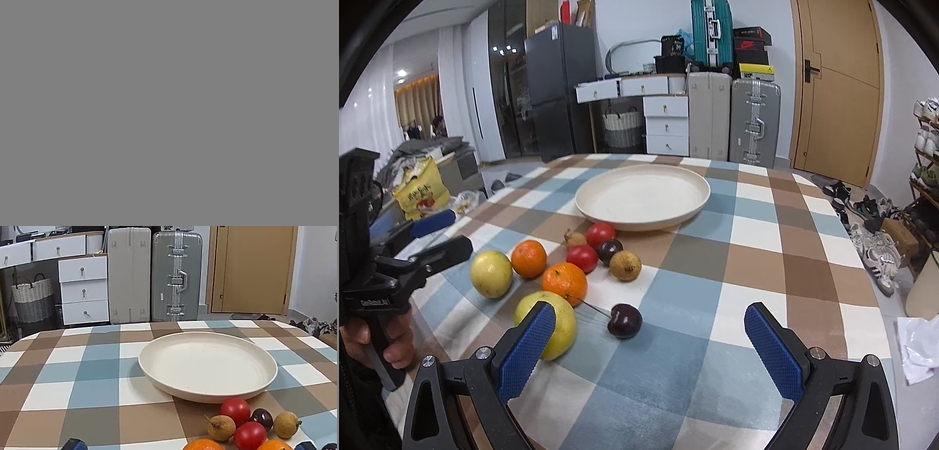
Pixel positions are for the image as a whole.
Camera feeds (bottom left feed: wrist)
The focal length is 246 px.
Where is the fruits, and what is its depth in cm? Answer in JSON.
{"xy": [250, 437], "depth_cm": 21.5}
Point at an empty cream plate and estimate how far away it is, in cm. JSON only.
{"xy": [207, 368], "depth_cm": 36.8}
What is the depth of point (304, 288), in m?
2.230
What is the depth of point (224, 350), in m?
0.422
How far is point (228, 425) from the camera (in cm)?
23.0
